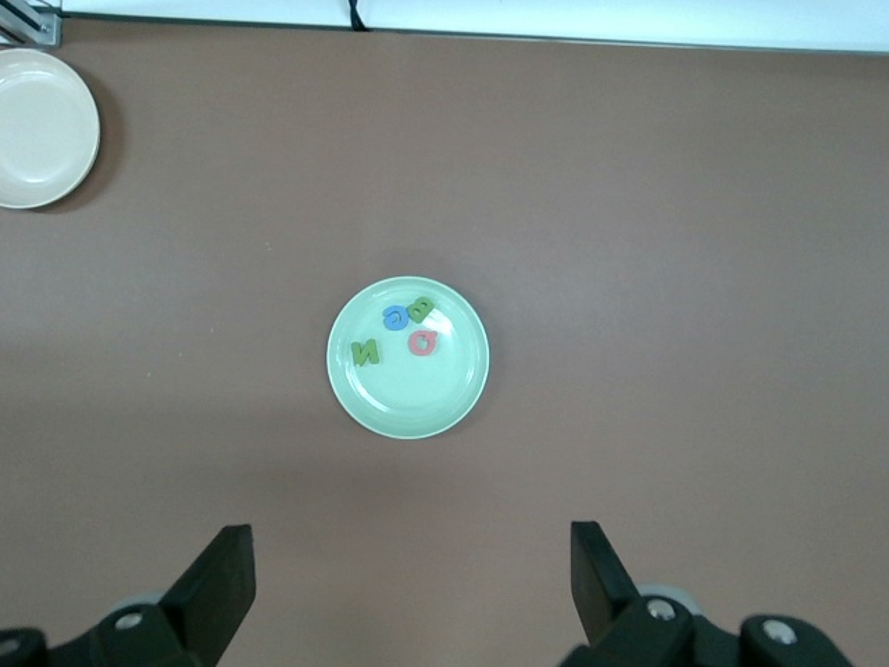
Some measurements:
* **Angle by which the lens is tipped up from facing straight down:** 2 degrees
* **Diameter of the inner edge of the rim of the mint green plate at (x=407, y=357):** 18 cm
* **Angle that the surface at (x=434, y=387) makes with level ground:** 2 degrees
